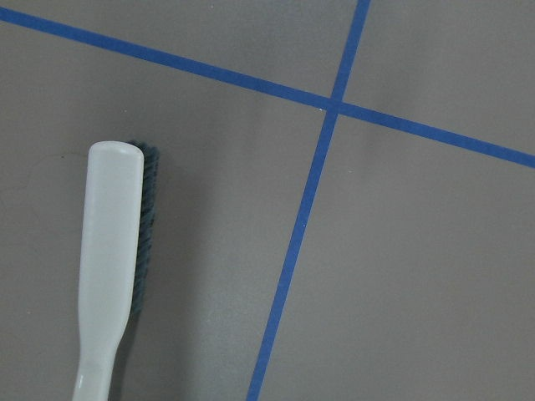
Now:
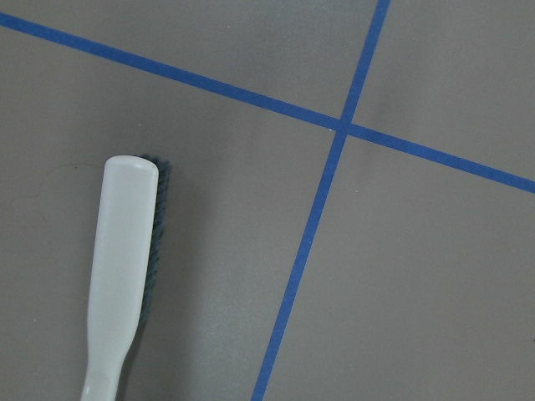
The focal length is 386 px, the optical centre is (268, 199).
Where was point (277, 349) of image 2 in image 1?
[274, 335]
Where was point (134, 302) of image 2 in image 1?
[124, 290]
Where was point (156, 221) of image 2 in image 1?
[145, 208]
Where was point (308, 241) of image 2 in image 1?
[302, 225]
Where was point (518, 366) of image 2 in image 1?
[523, 347]
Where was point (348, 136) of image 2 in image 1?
[339, 115]
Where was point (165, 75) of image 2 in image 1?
[149, 59]
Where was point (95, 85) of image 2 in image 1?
[80, 72]
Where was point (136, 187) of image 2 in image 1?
[122, 172]
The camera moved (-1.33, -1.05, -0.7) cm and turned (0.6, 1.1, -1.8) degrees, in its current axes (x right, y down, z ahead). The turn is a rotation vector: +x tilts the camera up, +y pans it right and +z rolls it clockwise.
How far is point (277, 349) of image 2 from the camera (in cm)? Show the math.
Same point in image 1: (274, 335)
Lens distortion: small
With the camera's turn undone = (274, 335) rotated by (-0.6, -1.1, 1.8) degrees = (262, 340)
Disparity in x = 262 - 277 = -15 px
Pixels from centre = 262 - 268 = -6 px
Depth = (focal length * move right - pixels from centre * move ahead) / disparity = (386 * (-1.33) - (-6) * (-0.7)) / (-15) = (-513.38 - 4.2) / (-15) = -517.58 / (-15) = 34.5 cm
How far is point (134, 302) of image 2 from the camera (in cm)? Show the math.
Same point in image 1: (124, 290)
Lens distortion: small
With the camera's turn undone = (124, 290) rotated by (-0.6, -1.1, 1.8) degrees = (112, 290)
Disparity in x = 112 - 134 = -22 px
Pixels from centre = 112 - 268 = -156 px
Depth = (focal length * move right - pixels from centre * move ahead) / disparity = (386 * (-1.33) - (-156) * (-0.7)) / (-22) = (-513.38 - 109.2) / (-22) = -622.58 / (-22) = 28.3 cm
